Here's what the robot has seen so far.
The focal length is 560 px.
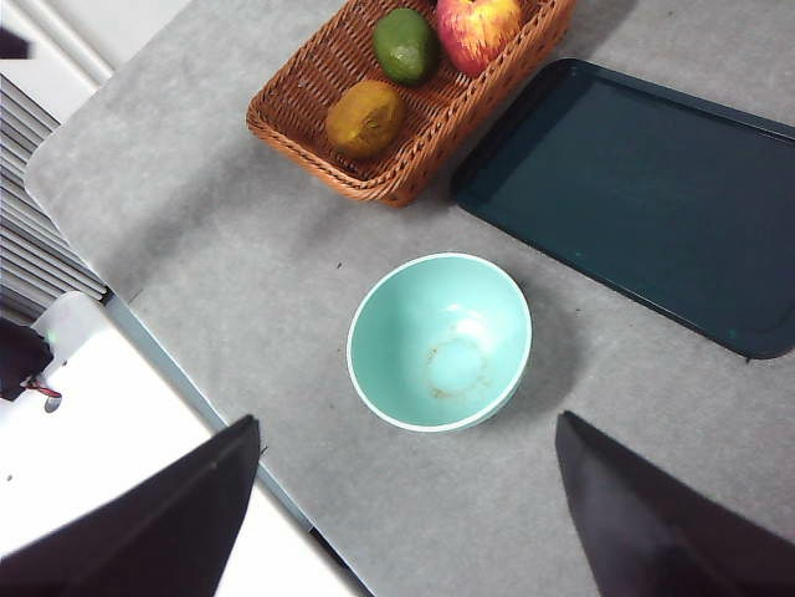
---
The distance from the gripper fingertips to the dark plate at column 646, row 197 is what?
Around 0.340 m
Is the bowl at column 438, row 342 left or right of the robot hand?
Right
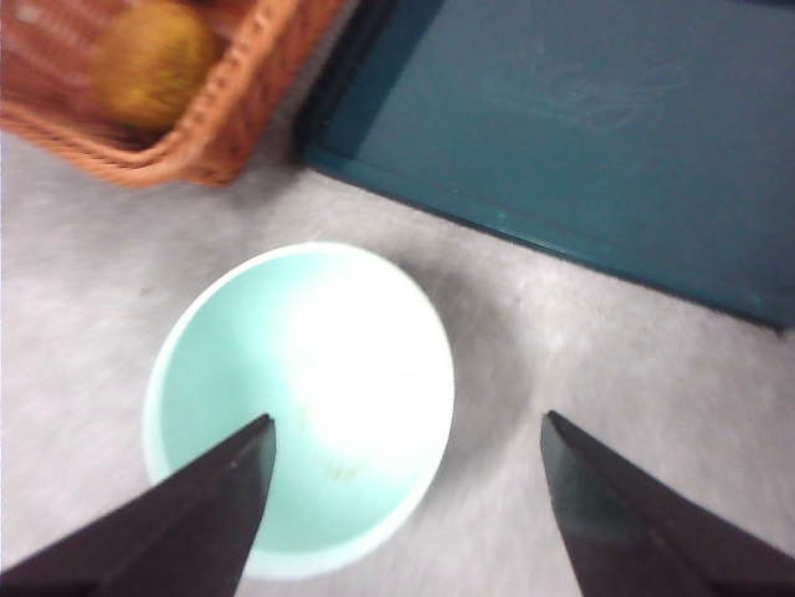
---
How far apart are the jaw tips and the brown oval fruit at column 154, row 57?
Around 0.275 m
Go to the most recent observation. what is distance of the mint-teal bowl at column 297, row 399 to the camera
Around 0.263 m
